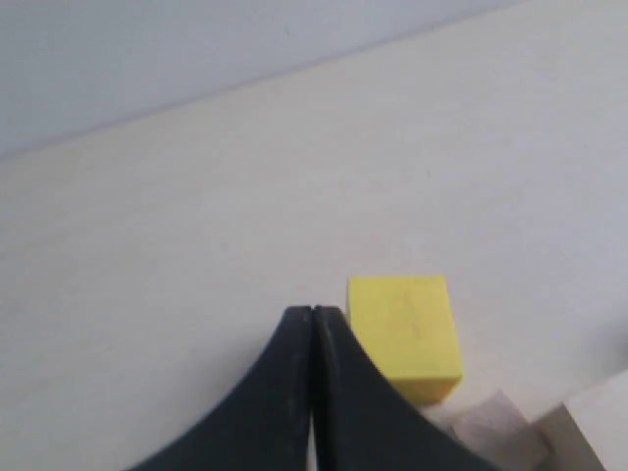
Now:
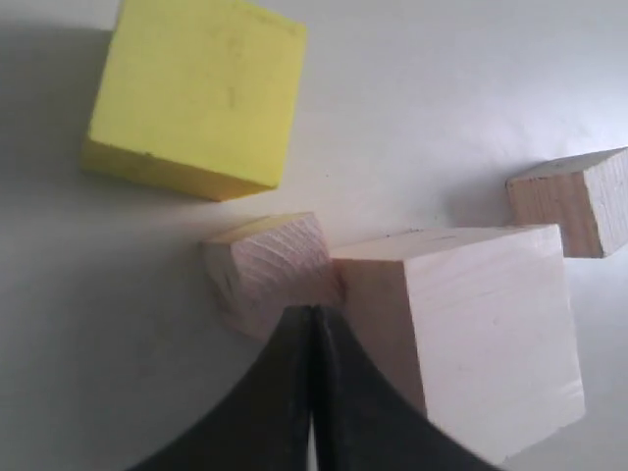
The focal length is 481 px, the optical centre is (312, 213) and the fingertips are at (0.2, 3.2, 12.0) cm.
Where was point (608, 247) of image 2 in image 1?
out of view
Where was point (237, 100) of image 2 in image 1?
[420, 331]
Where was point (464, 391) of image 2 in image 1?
out of view
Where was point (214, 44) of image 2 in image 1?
[396, 304]
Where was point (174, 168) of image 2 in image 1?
[401, 380]
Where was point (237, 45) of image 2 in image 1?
[408, 300]
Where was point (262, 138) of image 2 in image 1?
[443, 349]
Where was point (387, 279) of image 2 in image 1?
[563, 421]
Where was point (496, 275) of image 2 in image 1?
out of view
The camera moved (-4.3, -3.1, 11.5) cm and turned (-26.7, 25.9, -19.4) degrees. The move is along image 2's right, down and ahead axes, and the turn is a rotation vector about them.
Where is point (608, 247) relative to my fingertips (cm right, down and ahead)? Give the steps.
Same point in image 1: out of view, so can't triangulate
Depth ≈ 26.1 cm
Right of the camera ≈ 15.9 cm
Down from the camera ≈ 1.8 cm
Offset = (right, down, depth) − fingertips = (15.9, 1.8, 26.1) − (0.2, 3.2, 12.0) = (15.7, -1.4, 14.1) cm
Is that point where the fingertips would close? no
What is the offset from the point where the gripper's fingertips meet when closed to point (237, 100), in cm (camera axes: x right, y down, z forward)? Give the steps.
Same point in image 1: (420, 331)
Lens distortion: small
Without the rotation = (420, 331) rotated by (26.7, -25.9, 19.4) degrees = (192, 94)
Parallax in x = 192 − 237 = -45 px
Pixels from centre = 192 − 312 = -120 px
Depth = (focal length × move right − pixels from centre × move ahead) ÷ parallax = (481 × (-4.3) − (-120) × 11.5) ÷ (-45) = (-2068.3 − (-1380)) ÷ (-45) = -688.3 ÷ (-45) = 15.3 cm
Right of the camera = (x − centre x) × depth ÷ focal length = (237 − 312) × 15.3 ÷ 481 = -2.4 cm
Down from the camera = (y − centre y) × depth ÷ focal length = (100 − 213) × 15.3 ÷ 481 = -3.6 cm
Offset = (right, down, depth) − fingertips = (-2.4, -3.6, 15.3) − (0.2, 3.2, 12.0) = (-2.6, -6.8, 3.3) cm
Is that point where the fingertips would close? no
